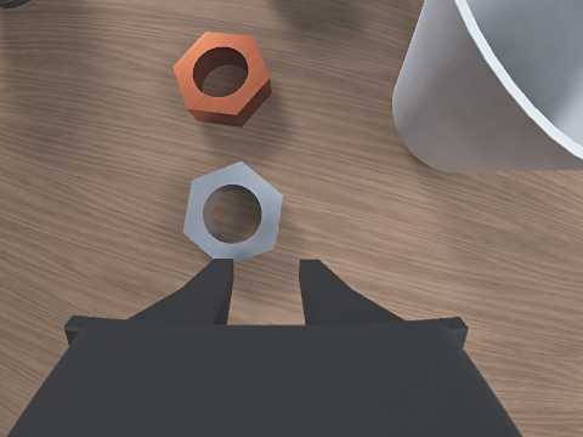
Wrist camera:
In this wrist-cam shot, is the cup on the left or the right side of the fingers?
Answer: Right!
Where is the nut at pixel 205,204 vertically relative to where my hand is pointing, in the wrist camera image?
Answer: About 1.4 cm up.
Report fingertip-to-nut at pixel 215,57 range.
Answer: Looks like 10.3 cm.
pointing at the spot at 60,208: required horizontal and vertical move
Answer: About 10.9 cm left and 0.7 cm up.
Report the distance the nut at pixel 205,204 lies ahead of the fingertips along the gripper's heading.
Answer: 3.3 cm from the fingertips.
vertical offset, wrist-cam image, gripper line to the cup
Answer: Roughly 8.3 cm up.
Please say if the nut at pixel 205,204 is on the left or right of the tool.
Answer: Looks like left.
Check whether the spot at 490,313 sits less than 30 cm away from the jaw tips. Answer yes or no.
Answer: Yes
